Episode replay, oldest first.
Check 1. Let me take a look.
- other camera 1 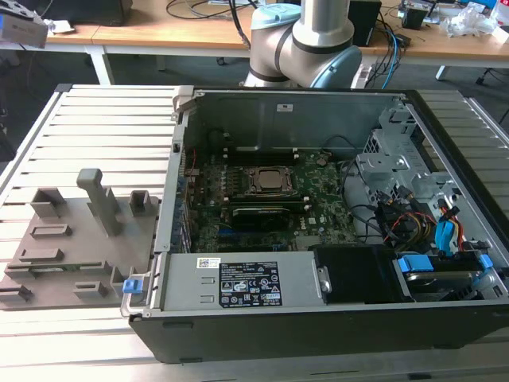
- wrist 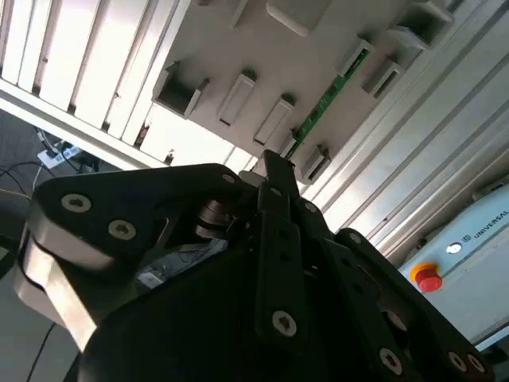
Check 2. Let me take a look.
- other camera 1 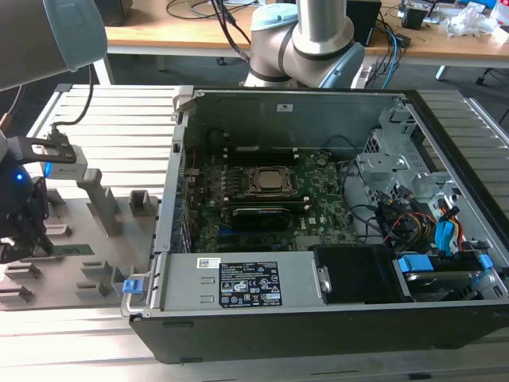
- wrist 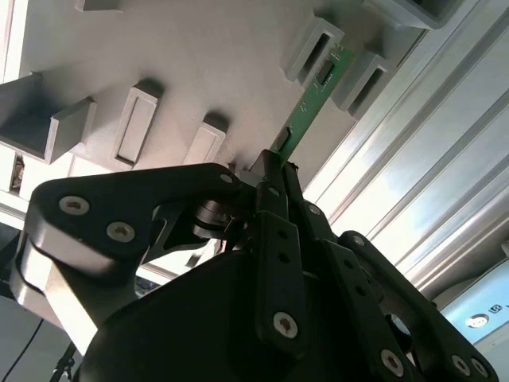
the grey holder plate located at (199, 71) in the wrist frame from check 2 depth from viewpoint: 19.6 centimetres
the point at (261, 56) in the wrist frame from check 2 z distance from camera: 19.1 centimetres
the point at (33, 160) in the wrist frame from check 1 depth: 133.2 centimetres
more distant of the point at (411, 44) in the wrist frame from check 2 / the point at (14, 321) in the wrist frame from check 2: the point at (14, 321) in the wrist frame from check 2
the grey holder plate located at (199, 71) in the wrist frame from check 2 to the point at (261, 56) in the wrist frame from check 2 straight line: 3.9 centimetres
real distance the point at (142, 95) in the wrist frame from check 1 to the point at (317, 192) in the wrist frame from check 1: 23.5 centimetres
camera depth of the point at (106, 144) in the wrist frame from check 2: 22.4 centimetres
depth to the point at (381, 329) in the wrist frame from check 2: 7.5 centimetres
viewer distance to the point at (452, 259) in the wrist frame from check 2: 28.1 centimetres
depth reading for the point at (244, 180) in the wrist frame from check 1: 13.1 centimetres
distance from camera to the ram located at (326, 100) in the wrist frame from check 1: 31.4 centimetres
